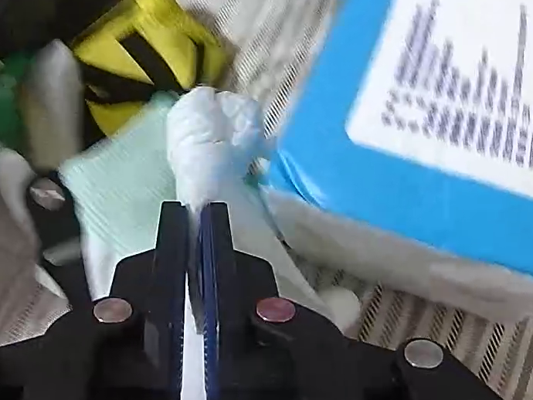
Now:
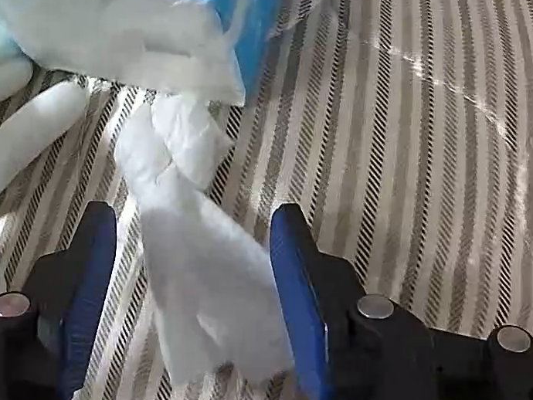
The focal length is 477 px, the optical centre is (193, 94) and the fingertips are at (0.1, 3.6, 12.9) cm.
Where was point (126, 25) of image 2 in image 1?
[456, 278]
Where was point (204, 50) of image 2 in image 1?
[521, 303]
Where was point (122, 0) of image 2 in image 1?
[474, 269]
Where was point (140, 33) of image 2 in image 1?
[466, 285]
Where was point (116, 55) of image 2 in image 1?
[417, 281]
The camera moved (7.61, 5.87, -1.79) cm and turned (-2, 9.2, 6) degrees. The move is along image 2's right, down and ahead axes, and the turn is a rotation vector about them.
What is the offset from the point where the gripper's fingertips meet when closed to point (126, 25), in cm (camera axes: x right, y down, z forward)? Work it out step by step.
Match in image 1: (456, 278)
Lens distortion: too large to triangulate
Estimated depth ≈ 13.6 cm
Right of the camera = (x - centre x) * depth / focal length = (126 - 193) * 13.6 / 477 = -1.9 cm
Down from the camera = (y - centre y) * depth / focal length = (25 - 94) * 13.6 / 477 = -2.0 cm
Offset = (right, down, depth) - fingertips = (-1.9, -2.0, 13.6) - (0.1, 3.6, 12.9) = (-2.0, -5.6, 0.7) cm
Would closing now pinch that exact spot? no
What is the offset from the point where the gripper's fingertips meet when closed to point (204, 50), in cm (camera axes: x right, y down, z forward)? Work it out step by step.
Match in image 1: (521, 303)
Lens distortion: too large to triangulate
Estimated depth ≈ 13.4 cm
Right of the camera = (x - centre x) * depth / focal length = (204 - 193) * 13.4 / 477 = 0.3 cm
Down from the camera = (y - centre y) * depth / focal length = (50 - 94) * 13.4 / 477 = -1.2 cm
Offset = (right, down, depth) - fingertips = (0.3, -1.2, 13.4) - (0.1, 3.6, 12.9) = (0.2, -4.8, 0.5) cm
Would closing now pinch that exact spot? no
